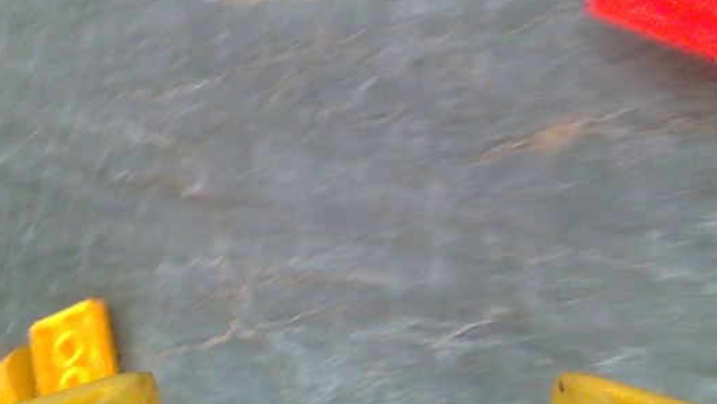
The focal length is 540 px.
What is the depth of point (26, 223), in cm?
27.0
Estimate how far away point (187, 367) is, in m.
0.228
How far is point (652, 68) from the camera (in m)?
0.208
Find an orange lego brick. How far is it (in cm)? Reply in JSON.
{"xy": [72, 342], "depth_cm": 23.2}
